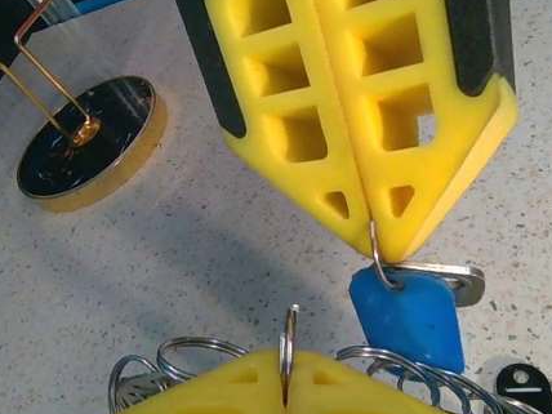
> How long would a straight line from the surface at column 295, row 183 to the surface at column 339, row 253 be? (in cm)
Roughly 21.2 cm
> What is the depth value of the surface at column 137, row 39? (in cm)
Roughly 59.3 cm
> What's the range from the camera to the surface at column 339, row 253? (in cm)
Roughly 30.1 cm
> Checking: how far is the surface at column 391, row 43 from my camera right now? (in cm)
Roughly 8.1 cm
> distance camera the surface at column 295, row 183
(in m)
Roughly 0.094 m
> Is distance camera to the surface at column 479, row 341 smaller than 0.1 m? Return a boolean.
False
